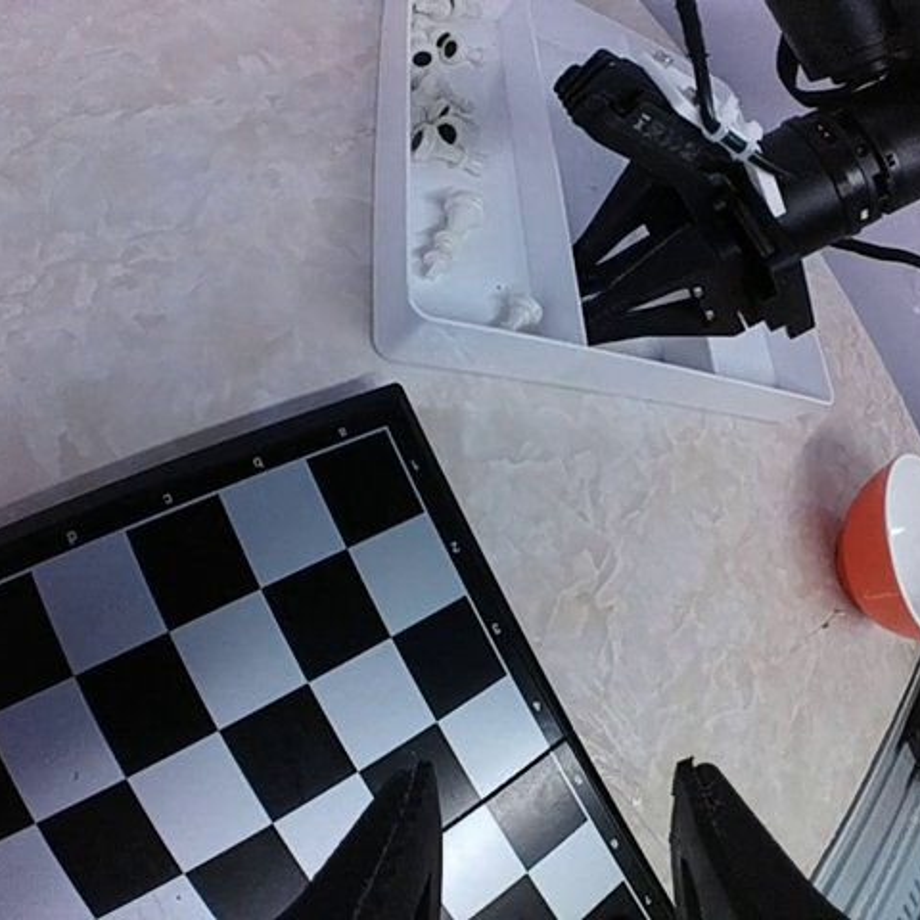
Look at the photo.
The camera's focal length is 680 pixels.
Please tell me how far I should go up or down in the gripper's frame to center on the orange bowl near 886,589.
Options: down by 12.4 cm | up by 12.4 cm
down by 12.4 cm
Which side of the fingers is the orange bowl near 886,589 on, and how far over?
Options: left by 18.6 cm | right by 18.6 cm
right by 18.6 cm
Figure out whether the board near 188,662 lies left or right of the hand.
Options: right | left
left
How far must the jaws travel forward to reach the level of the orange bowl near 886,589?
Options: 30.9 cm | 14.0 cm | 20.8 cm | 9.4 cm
20.8 cm
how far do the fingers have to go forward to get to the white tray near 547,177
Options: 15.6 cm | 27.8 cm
27.8 cm
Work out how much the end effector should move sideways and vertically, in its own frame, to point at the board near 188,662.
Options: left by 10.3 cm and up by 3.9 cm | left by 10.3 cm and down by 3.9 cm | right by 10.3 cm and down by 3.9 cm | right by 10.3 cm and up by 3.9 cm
left by 10.3 cm and down by 3.9 cm
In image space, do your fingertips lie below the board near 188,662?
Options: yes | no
yes
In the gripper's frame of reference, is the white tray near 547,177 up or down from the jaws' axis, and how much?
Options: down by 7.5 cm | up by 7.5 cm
up by 7.5 cm
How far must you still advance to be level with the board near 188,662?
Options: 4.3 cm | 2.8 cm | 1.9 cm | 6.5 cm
6.5 cm
